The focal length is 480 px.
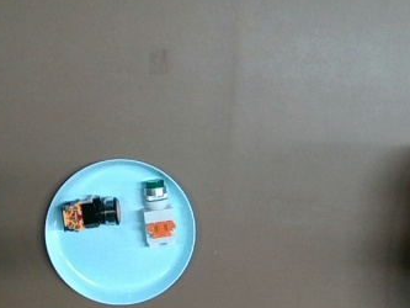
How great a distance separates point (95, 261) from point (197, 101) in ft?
0.778

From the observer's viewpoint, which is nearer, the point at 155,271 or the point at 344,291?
the point at 155,271

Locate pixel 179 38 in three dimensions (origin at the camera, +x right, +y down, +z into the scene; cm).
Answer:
(-3.2, -13.9, 58.1)

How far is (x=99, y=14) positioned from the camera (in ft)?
1.850

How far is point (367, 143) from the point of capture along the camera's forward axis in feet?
2.063

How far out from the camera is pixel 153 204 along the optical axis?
22.53 inches

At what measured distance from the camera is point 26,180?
570mm

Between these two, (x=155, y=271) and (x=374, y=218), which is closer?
(x=155, y=271)

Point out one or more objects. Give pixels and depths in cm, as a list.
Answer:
- blue plate [121,272]: 59.5 cm

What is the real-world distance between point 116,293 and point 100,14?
0.345 m

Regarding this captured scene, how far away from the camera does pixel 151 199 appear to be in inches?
22.52

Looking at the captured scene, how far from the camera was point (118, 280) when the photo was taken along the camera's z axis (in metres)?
0.595

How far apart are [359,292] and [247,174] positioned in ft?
0.740

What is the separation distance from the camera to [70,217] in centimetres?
55.6

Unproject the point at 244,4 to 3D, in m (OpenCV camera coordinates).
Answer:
(0.047, -0.181, 0.588)

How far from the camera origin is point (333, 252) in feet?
2.091

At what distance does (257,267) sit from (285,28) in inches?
11.97
